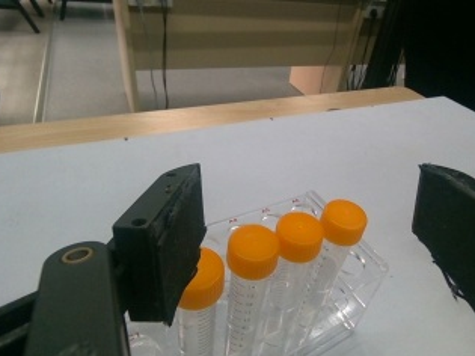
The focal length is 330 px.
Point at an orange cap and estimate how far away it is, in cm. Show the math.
Location: (252, 245)
Edges: (252, 225), (252, 279)
Apparent size = 279 - 225 = 54 px
Real size ~ 2.2 cm
Depth = focal length * real size / apparent size = 330 * 2.2 / 54 = 13.4 cm
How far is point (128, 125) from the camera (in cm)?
45.2
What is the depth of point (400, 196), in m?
0.37
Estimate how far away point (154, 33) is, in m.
1.38
